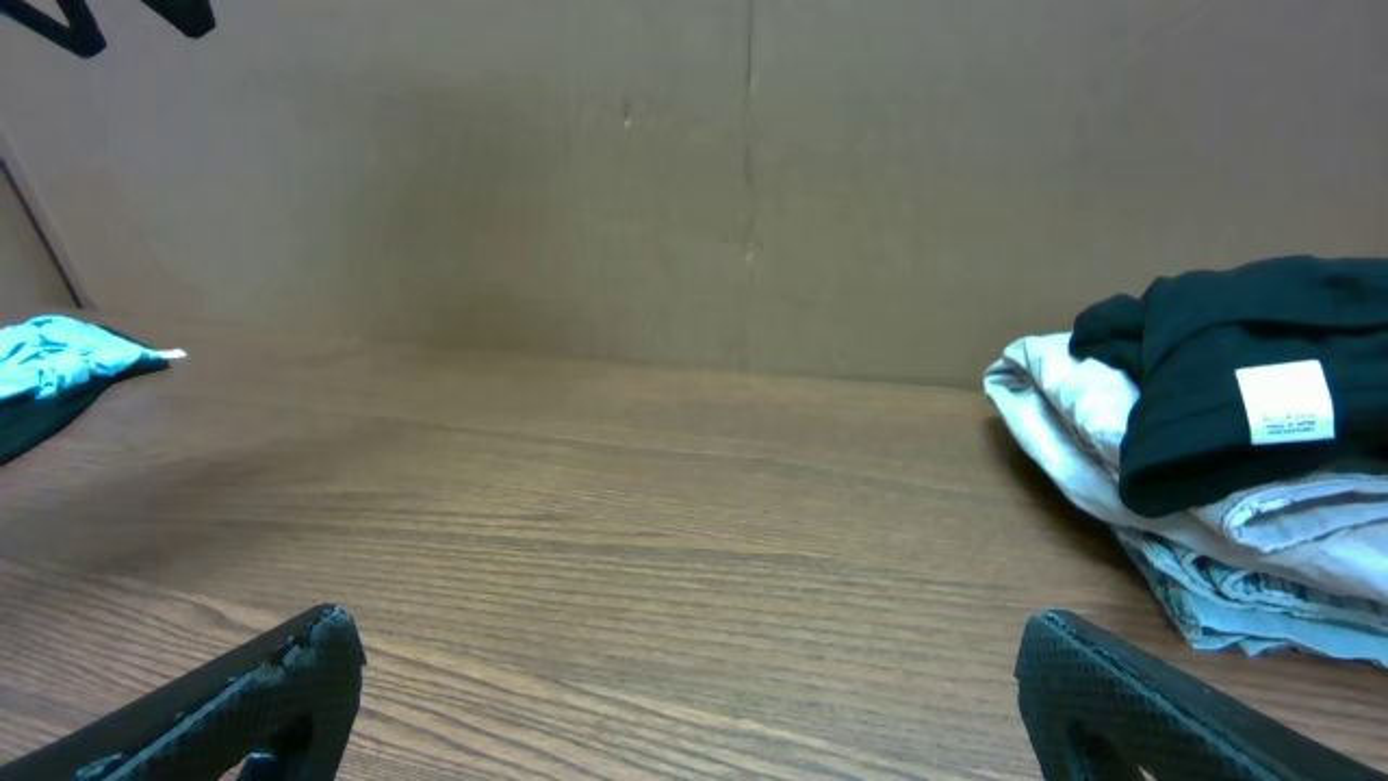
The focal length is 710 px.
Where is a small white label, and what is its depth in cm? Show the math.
Location: (1284, 389)
Edges: (1281, 365), (1290, 441)
Apparent size = sqrt((1290 - 1281)**2 + (441 - 365)**2) = 77 px
True size ~ 3.1 cm
Depth = focal length * true size / apparent size = 710 * 3.1 / 77 = 28.6 cm
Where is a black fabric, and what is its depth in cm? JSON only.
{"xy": [1284, 311], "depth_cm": 33.4}
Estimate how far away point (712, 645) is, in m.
0.349
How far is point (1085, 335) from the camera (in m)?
0.449
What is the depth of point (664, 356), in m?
0.672
